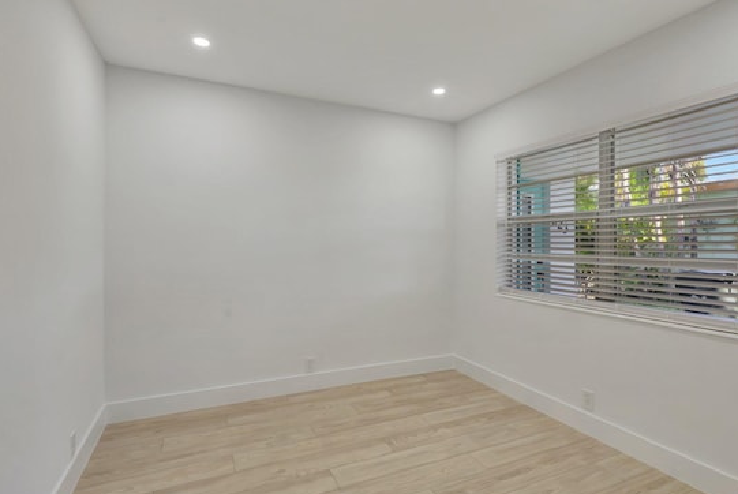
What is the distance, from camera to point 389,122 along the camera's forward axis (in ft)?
12.3

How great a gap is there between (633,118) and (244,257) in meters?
2.97

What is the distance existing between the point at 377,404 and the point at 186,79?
3.00m

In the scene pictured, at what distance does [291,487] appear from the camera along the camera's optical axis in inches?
79.7

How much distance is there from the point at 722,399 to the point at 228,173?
11.6ft

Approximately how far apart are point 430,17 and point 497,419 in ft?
9.07

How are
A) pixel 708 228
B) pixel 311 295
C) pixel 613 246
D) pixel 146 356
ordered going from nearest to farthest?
pixel 708 228, pixel 613 246, pixel 146 356, pixel 311 295

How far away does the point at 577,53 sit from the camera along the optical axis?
8.34ft

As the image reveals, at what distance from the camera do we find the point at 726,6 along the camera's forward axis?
1914mm

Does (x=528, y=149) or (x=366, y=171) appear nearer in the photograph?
(x=528, y=149)

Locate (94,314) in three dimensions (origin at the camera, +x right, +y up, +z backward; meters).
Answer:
(-1.83, -0.46, -2.60)

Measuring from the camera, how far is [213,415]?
2.93 metres

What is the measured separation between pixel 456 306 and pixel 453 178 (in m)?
1.37

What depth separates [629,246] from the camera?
2.36 meters

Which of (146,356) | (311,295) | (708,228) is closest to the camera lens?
(708,228)

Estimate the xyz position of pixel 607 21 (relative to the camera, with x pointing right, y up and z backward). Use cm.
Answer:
(139, 130, -217)

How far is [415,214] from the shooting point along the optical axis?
12.7 ft

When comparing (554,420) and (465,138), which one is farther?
(465,138)

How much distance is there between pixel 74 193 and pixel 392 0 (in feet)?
6.68

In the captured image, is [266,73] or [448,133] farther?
[448,133]

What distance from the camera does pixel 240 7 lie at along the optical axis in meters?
2.18

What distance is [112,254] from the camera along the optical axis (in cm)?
284

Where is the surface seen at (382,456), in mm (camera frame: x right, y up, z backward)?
(91, -1315, -2322)
